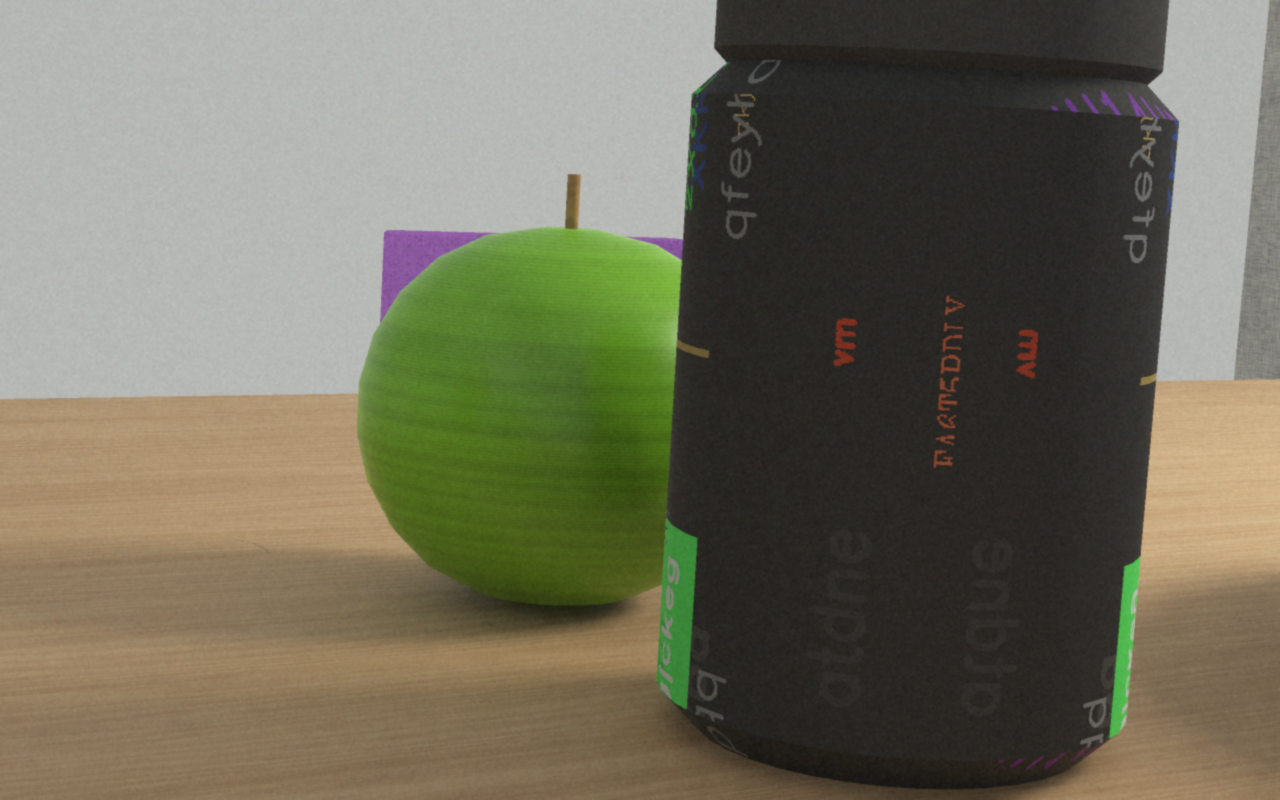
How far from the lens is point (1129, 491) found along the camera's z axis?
30.2 centimetres

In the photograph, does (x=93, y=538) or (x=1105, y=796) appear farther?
(x=93, y=538)

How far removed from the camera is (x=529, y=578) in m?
0.377

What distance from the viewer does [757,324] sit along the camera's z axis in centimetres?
29.4

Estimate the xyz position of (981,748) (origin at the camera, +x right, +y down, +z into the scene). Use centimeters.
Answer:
(4.7, 4.8, 29.2)

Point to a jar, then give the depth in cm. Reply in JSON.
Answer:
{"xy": [916, 384], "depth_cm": 28.4}

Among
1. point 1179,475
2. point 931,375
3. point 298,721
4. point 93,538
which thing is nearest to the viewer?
point 931,375

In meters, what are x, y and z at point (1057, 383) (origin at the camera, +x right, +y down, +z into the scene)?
(0.057, -0.002, 0.288)

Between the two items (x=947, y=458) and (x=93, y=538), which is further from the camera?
(x=93, y=538)

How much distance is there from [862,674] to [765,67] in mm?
85

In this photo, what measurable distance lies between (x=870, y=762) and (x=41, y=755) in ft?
0.373

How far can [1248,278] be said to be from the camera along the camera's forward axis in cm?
226.3

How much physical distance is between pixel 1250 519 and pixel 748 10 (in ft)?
0.971

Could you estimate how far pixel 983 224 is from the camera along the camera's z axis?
0.282 m

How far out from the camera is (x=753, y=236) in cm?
29.4

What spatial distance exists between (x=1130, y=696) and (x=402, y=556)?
0.507 feet

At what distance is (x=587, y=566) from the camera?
374 millimetres

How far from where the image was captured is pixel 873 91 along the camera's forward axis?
28.3 centimetres
